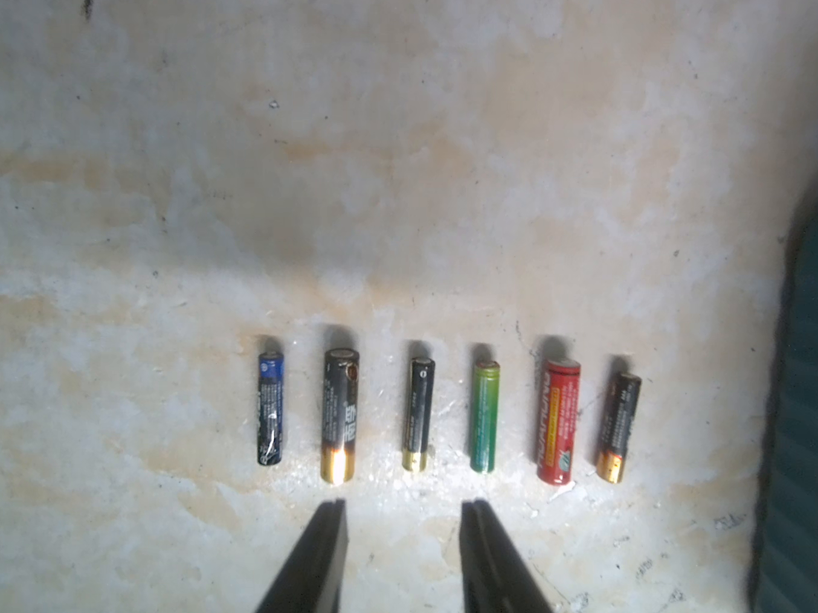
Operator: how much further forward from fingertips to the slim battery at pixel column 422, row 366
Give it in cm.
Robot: 6.7 centimeters
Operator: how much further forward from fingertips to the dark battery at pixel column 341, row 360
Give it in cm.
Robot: 6.4 centimeters
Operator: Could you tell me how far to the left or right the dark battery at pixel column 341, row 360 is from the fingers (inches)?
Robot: 1.1 inches left
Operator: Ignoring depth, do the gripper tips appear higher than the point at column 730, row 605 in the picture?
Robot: yes
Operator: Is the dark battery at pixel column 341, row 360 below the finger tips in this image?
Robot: no
